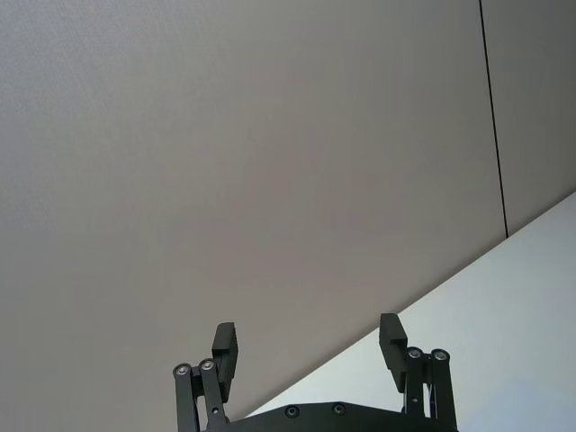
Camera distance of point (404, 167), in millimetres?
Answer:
Roughly 425 millimetres from the viewpoint.
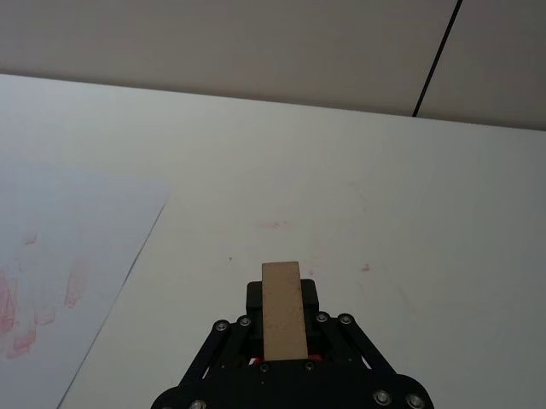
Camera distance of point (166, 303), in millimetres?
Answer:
Roughly 244 millimetres from the viewpoint.
